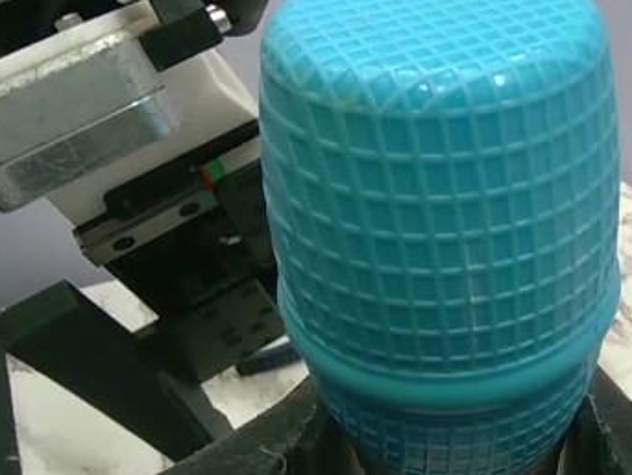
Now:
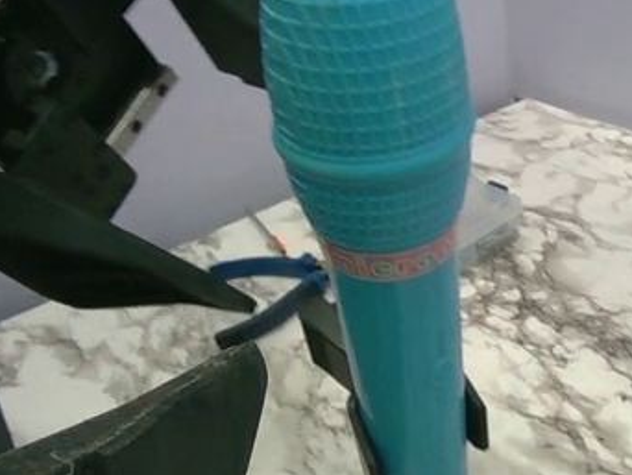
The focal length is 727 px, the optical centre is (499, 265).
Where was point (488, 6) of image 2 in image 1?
hidden
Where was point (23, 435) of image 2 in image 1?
[26, 426]
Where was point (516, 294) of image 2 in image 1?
hidden
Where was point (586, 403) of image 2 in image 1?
out of view
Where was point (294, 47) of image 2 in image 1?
moved
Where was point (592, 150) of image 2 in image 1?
out of view
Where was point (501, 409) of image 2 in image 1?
out of view
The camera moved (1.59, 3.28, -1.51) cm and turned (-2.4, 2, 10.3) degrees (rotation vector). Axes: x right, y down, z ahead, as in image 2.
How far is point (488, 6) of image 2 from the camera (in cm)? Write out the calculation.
In image 1: hidden, so can't triangulate
Depth by eye ≈ 97.7 cm
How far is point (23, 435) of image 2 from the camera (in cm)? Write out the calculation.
In image 1: (26, 426)
Lens distortion: too large to triangulate
Depth by eye ≈ 55.4 cm
